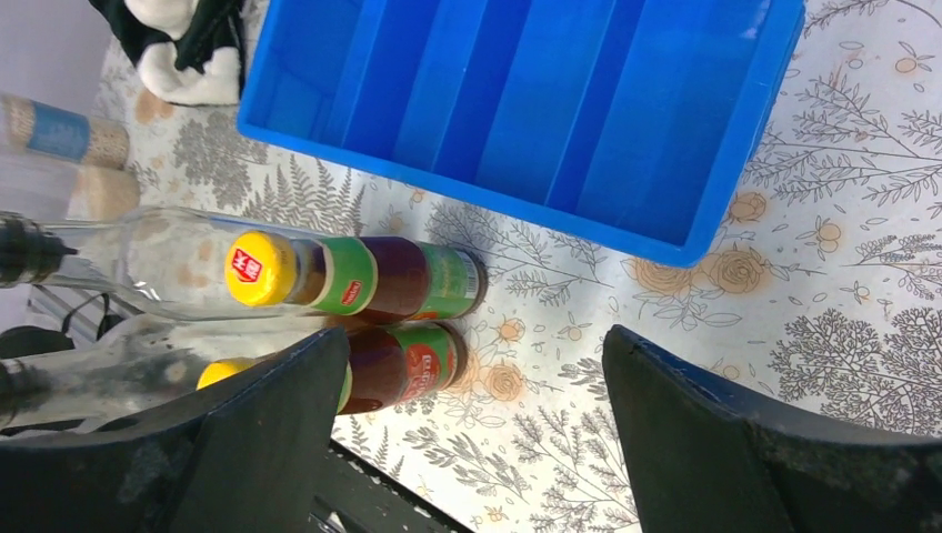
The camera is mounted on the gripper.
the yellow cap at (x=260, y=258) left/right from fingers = Left by 8.9 cm
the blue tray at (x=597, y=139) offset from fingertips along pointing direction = 19.4 cm
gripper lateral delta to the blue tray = Right by 8.2 cm
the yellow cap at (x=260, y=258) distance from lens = 20.0 cm
